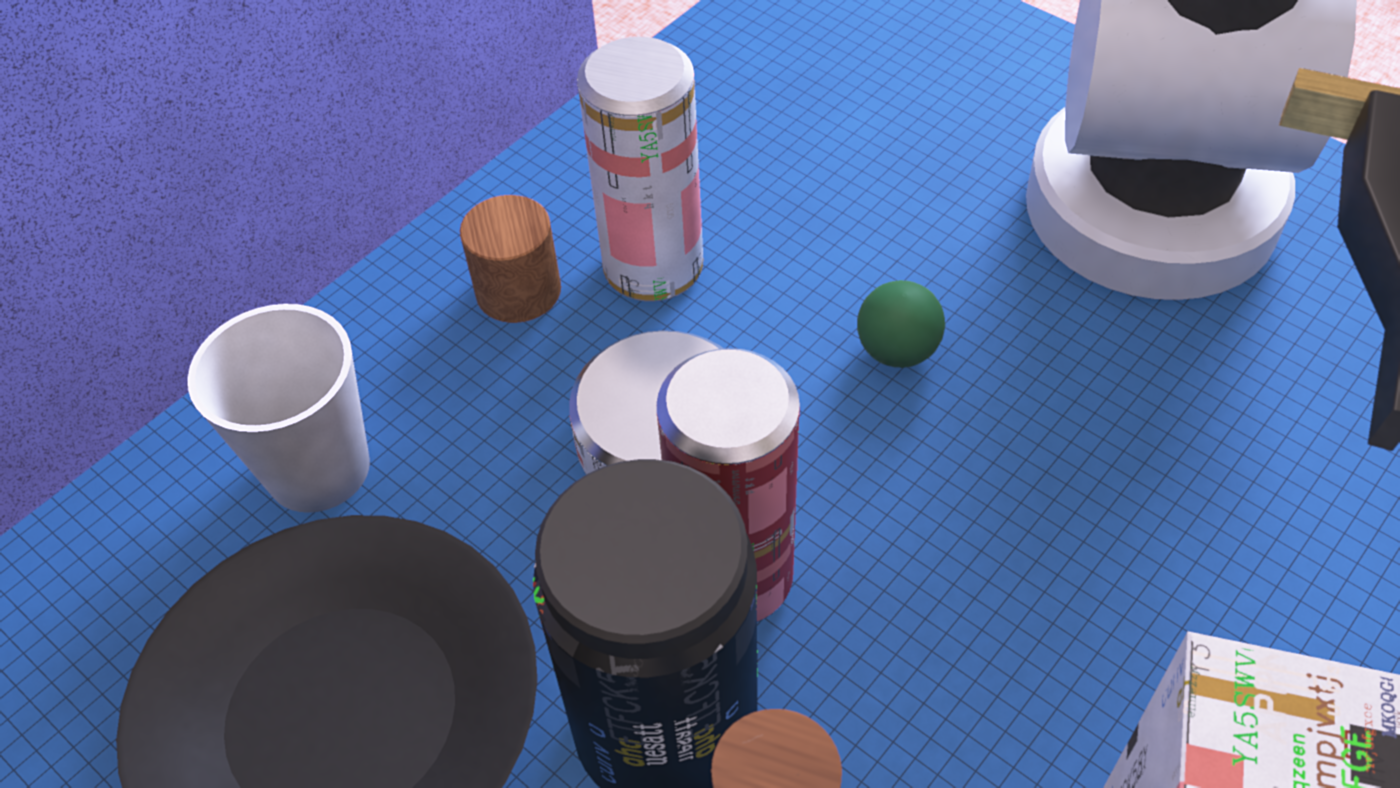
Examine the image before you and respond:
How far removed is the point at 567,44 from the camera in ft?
3.847

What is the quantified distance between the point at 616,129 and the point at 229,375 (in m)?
0.206

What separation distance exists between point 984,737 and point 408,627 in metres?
0.250

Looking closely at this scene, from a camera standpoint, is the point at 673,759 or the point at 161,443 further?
the point at 161,443

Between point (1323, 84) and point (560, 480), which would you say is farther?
point (560, 480)

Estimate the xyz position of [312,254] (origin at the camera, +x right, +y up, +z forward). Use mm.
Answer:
(-302, 109, 1059)

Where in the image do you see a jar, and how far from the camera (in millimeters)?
(648, 620), 430 millimeters

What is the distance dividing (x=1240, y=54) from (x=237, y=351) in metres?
0.466

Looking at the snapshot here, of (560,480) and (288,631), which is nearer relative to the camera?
(288,631)

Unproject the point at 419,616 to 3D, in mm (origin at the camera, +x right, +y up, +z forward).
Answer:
(-123, -97, 594)

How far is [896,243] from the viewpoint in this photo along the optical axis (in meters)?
0.725

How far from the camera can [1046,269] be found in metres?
0.709

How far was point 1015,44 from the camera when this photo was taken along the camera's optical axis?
0.819 metres

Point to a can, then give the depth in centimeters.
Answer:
(643, 165), 62.5 centimeters

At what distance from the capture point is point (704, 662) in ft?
1.456

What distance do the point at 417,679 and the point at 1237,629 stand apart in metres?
0.351

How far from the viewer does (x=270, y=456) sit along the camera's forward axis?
58.5 cm

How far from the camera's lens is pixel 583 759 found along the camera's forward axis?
53.6cm

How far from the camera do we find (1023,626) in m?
0.586
